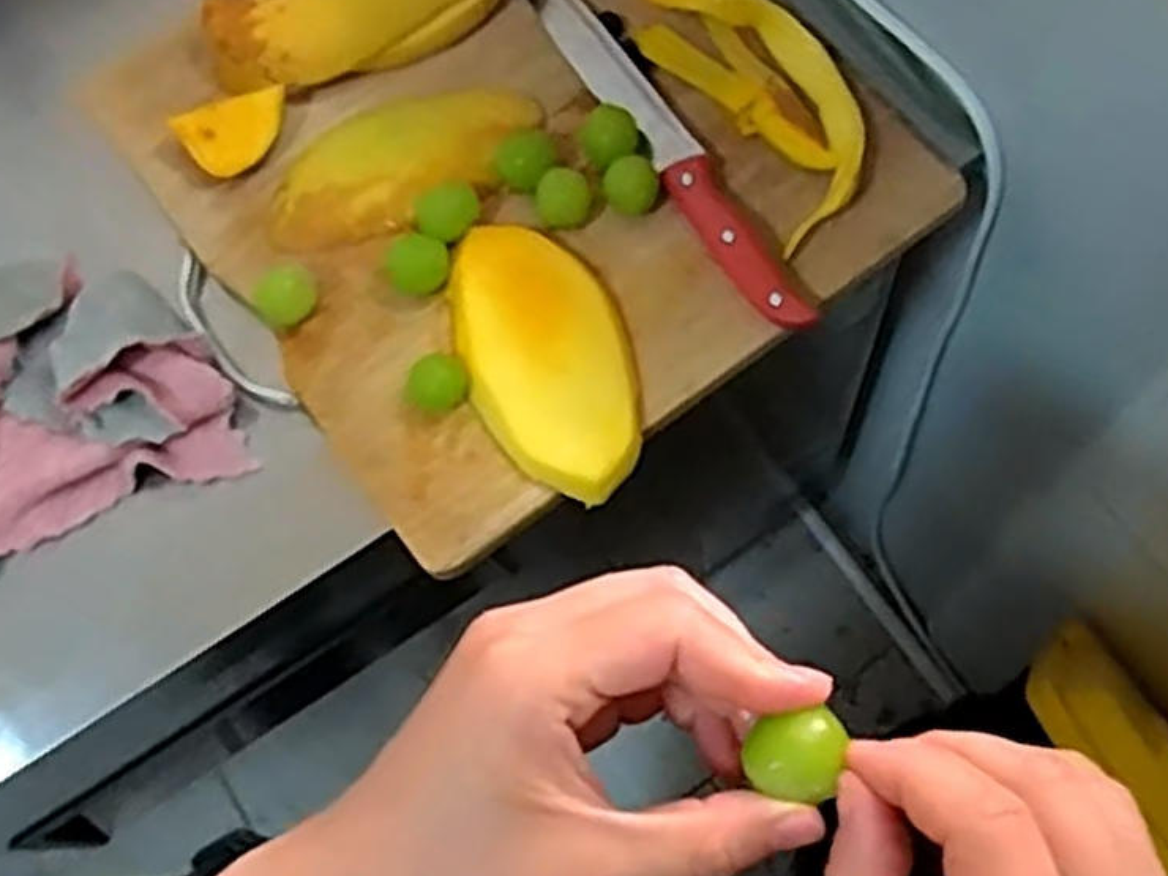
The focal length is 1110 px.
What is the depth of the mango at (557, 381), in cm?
55.4
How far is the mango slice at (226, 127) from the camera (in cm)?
58.8
